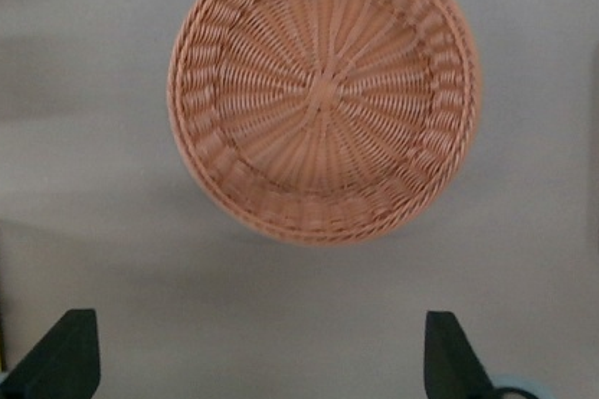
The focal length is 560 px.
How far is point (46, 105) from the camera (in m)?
0.583
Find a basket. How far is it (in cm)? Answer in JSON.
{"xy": [324, 68], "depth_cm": 55.9}
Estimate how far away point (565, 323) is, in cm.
61.5
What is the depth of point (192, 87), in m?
0.541
